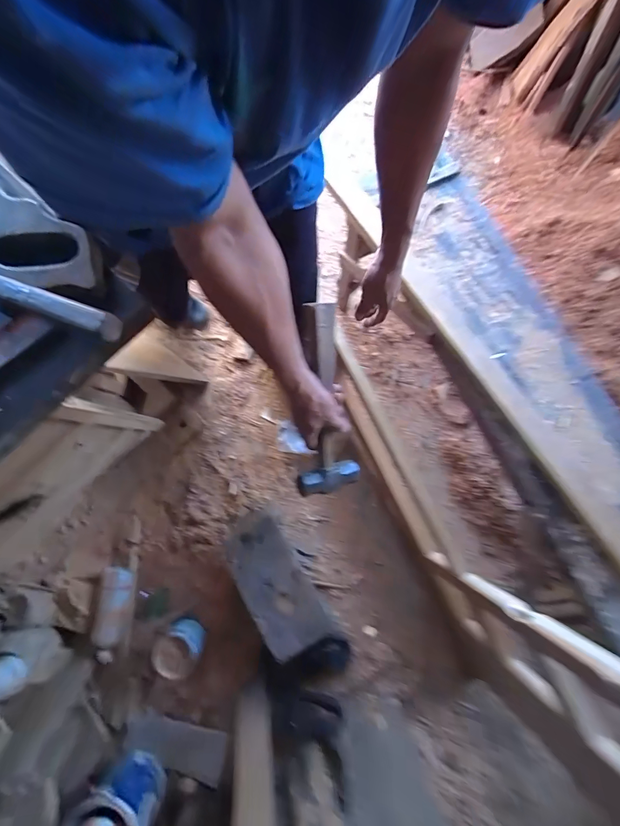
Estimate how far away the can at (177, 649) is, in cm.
101.1
